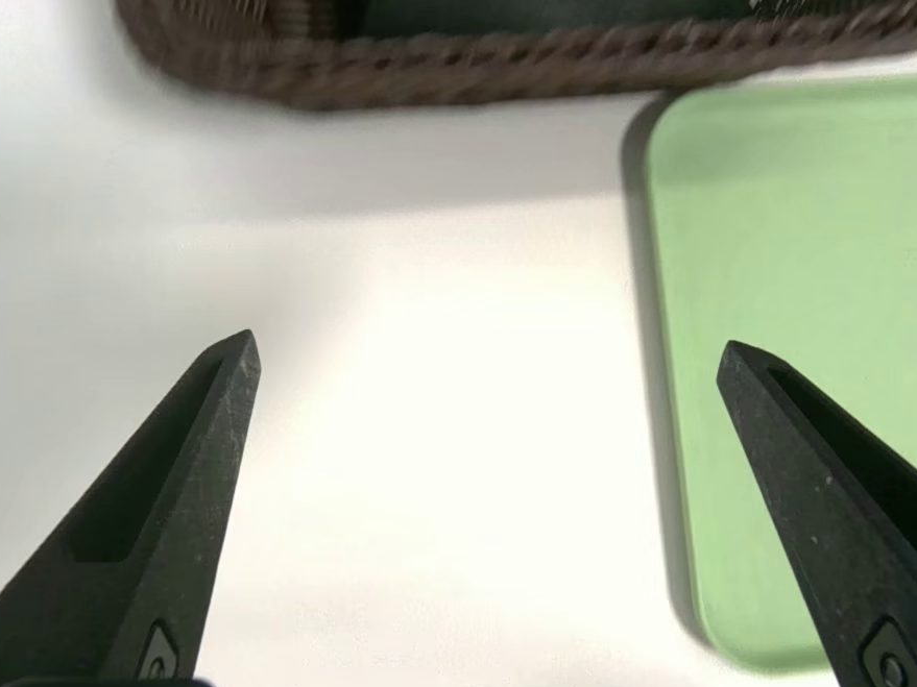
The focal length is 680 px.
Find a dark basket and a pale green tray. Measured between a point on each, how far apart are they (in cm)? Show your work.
Dark basket: pixel (251, 48), depth ~ 21.6 cm
Pale green tray: pixel (877, 206), depth ~ 32.3 cm
Gap across the image ~ 27.5 cm
Depth gap = 32.3 - 21.6 = 10.7 cm
Straight-line distance = sqrt(gap across the image**2 + depth gap**2) = sqrt(27.5**2 + 10.7**2) = 29.5 cm
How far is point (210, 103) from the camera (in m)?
0.319
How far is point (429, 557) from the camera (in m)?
0.304
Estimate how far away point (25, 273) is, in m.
0.309
